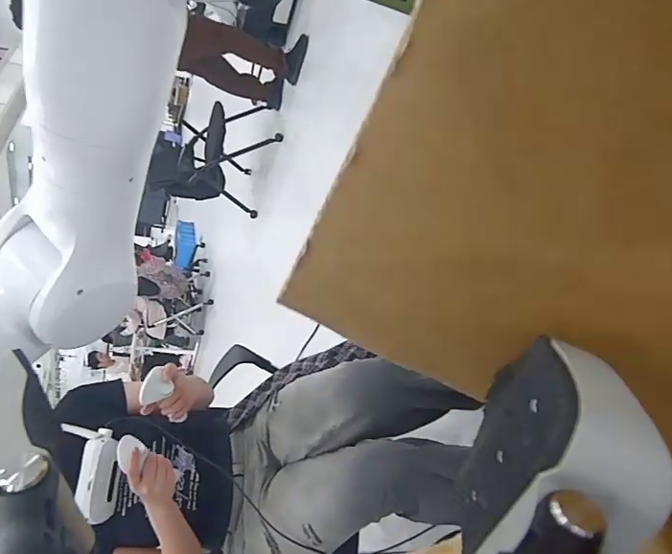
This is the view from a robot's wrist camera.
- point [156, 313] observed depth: 365.8 cm
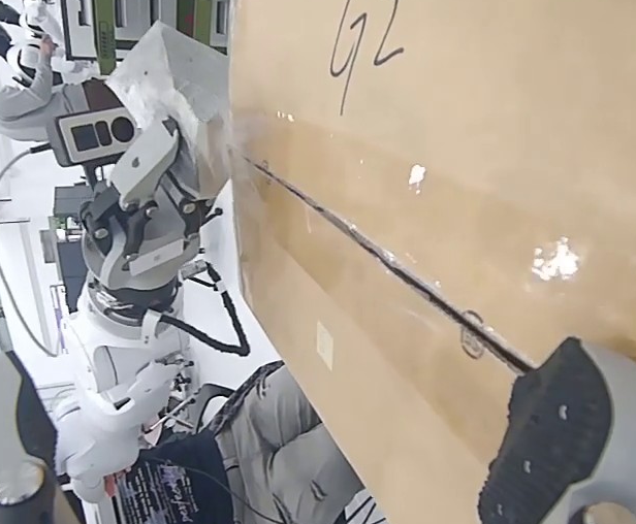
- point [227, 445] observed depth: 109.2 cm
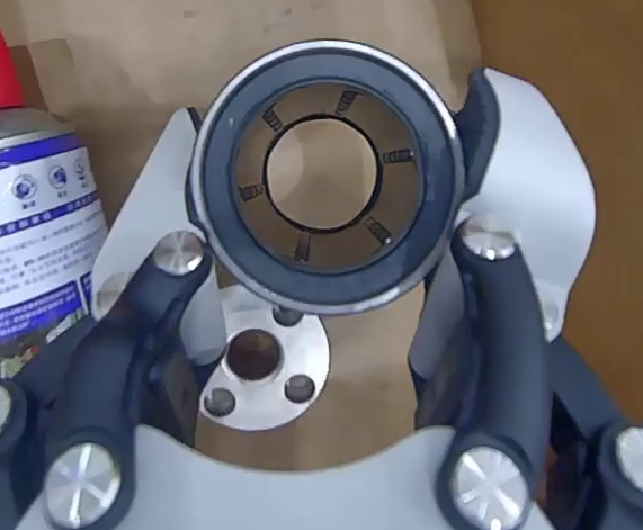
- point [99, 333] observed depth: 7.9 cm
